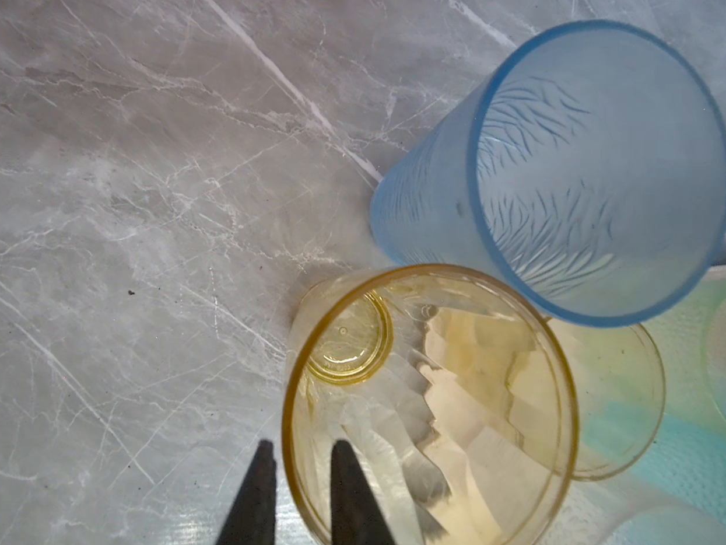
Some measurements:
- Can you tell how far the spot at (119, 450) is from the camera, in mm? Format: JSON
- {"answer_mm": 220}
- distance camera the spot at (175, 437)
Measure in mm. Format: JSON
- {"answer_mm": 228}
- Quick check: how far is the spot at (55, 449) from the spot at (175, 437), in mm? Format: JSON
- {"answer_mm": 68}
- So how far away from us is the spot at (55, 449) in this picture, in mm? Format: JSON
- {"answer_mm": 212}
